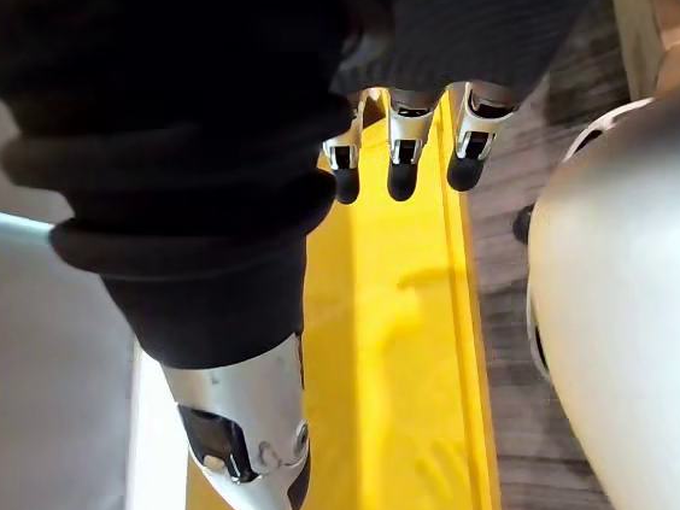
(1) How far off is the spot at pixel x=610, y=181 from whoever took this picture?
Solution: 3.9 inches.
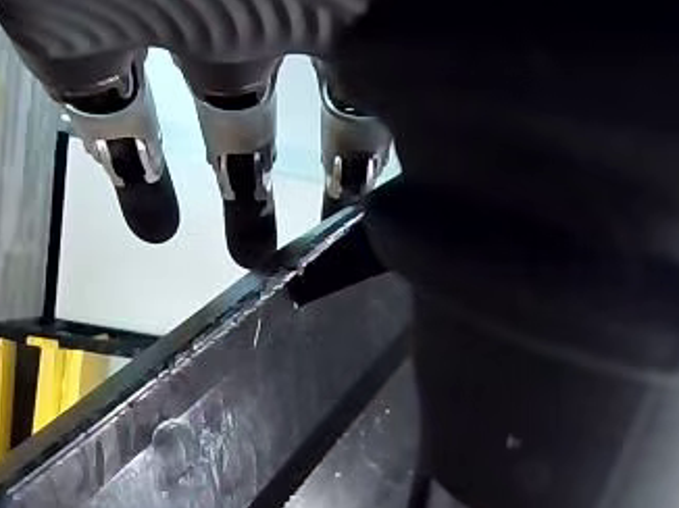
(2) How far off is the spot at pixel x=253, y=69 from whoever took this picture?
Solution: 5.0 inches.
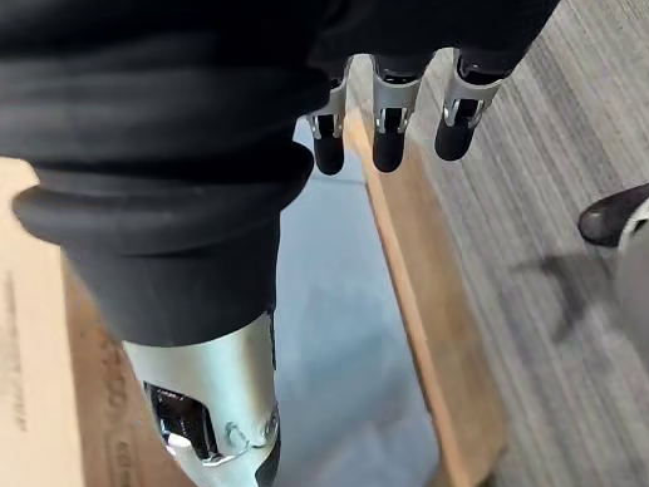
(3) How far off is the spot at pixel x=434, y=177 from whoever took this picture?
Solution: 25.3 inches.
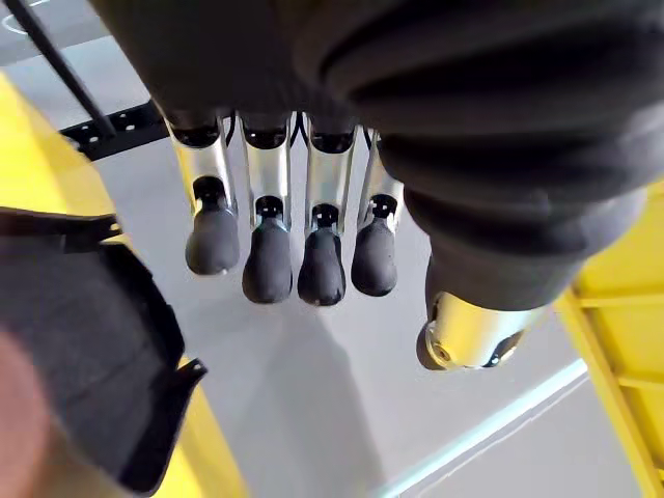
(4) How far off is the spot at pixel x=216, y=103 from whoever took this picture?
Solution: 3.2 inches.
